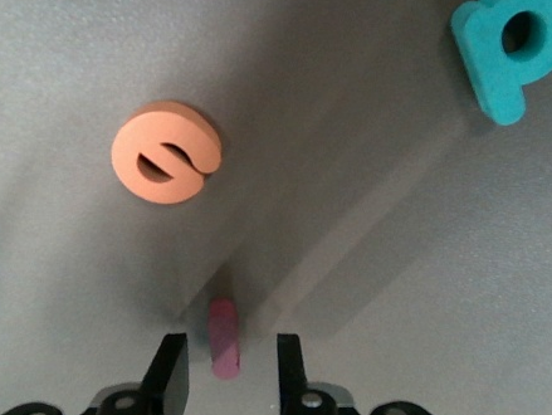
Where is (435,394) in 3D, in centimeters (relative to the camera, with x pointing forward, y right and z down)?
(18.3, 5.8, 6.8)

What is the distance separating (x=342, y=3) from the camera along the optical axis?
0.112 meters

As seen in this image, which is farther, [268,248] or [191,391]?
[191,391]

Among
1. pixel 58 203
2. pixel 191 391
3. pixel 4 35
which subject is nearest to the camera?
pixel 4 35

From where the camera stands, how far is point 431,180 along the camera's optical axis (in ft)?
0.451

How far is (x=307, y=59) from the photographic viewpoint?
11.8 centimetres

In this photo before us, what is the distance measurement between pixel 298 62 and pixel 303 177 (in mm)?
32

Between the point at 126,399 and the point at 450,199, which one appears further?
the point at 450,199

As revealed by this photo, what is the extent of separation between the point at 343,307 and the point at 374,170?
0.049 metres

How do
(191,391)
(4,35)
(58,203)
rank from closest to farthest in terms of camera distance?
1. (4,35)
2. (58,203)
3. (191,391)

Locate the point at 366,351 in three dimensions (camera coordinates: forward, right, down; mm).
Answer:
(169, 31, 49)

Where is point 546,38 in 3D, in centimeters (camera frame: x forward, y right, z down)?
(11.3, 6.3, -4.0)

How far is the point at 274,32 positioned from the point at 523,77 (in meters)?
0.061

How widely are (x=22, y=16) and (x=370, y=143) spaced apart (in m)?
0.091

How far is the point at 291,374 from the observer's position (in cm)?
13.6

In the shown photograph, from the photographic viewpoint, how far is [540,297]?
0.534 ft

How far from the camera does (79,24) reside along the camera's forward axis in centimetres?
10.9

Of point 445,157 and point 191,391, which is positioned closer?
point 445,157

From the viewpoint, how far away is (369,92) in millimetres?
123

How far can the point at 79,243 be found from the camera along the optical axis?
0.456 feet

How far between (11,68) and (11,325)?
3.27 inches

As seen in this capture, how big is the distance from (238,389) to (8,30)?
0.435 feet

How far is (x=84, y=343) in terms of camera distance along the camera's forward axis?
0.159 metres
